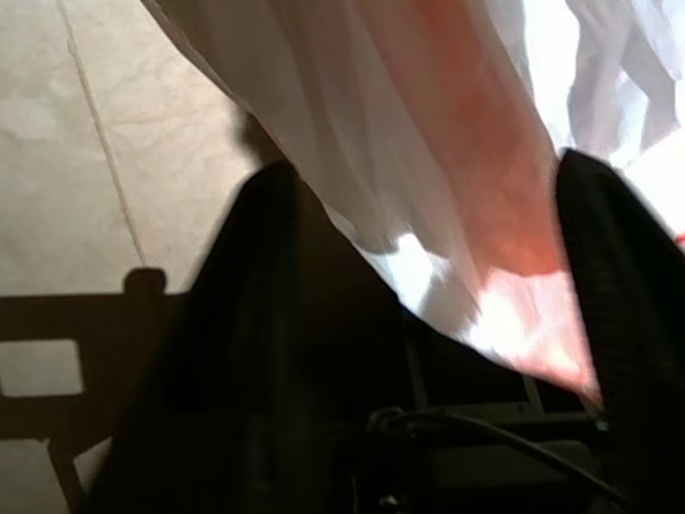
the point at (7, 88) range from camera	47cm.
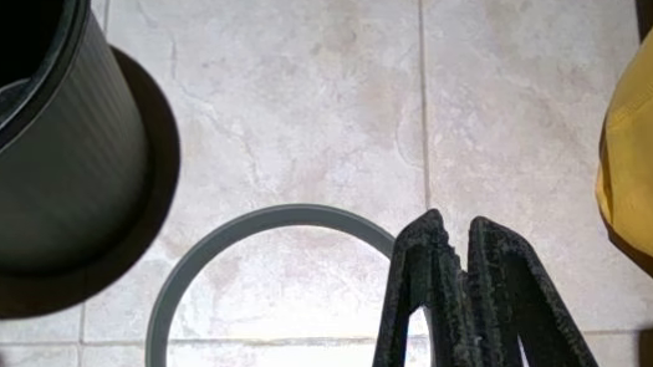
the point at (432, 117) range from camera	76cm.
